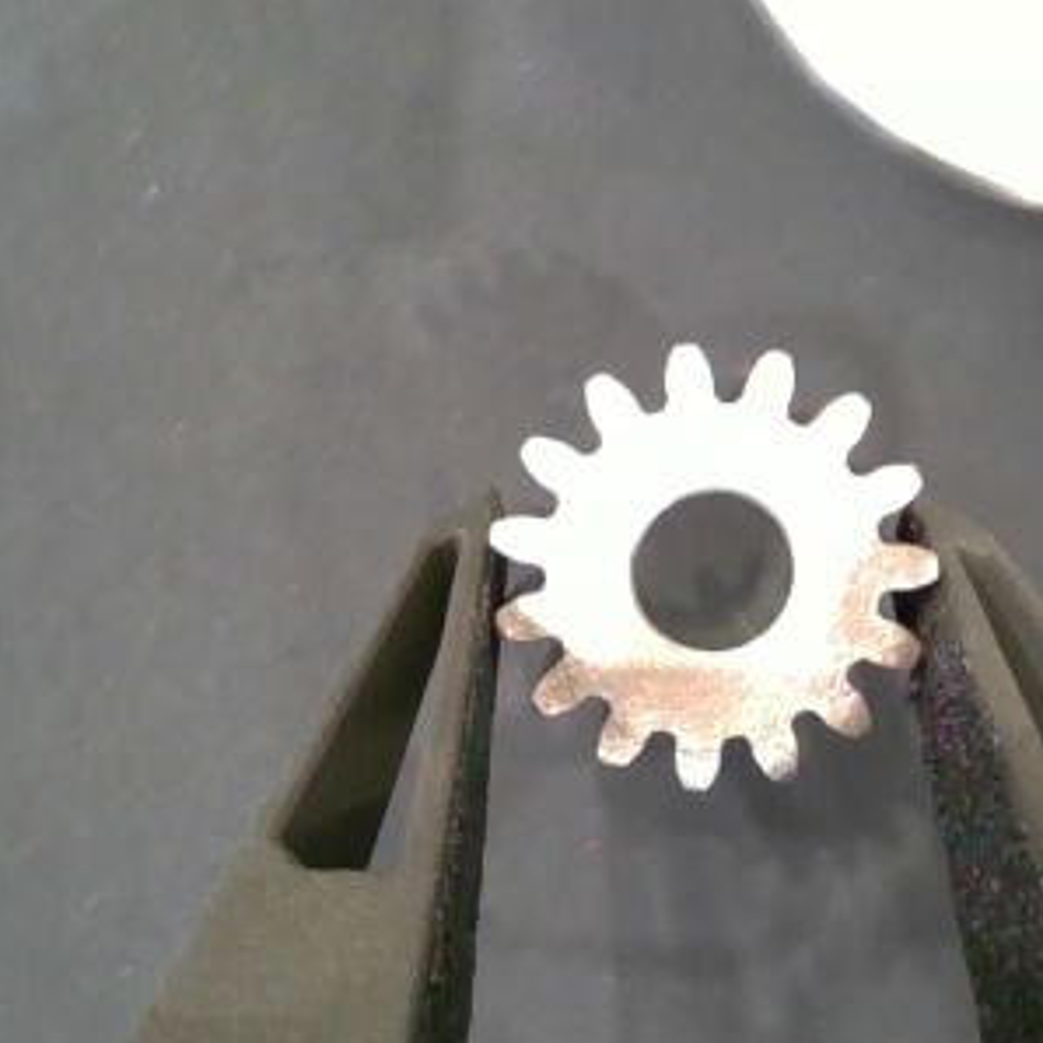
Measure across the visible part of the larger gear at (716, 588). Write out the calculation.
Real span ≈ 3.6 cm
Endpoints: (686, 347), (735, 736)
Span in the image = √((735 − 686)² + (736 − 347)²) = 392 px
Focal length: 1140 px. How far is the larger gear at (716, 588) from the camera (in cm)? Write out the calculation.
Depth = focal length × real span ÷ span in the image = 1140 × 3.6 ÷ 392 = 10.5 cm
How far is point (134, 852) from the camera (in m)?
0.180
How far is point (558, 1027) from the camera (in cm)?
18.5
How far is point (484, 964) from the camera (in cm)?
18.3
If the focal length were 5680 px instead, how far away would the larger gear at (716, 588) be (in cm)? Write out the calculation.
Depth = focal length × real span ÷ span in the image = 5680 × 3.6 ÷ 392 = 52.2 cm
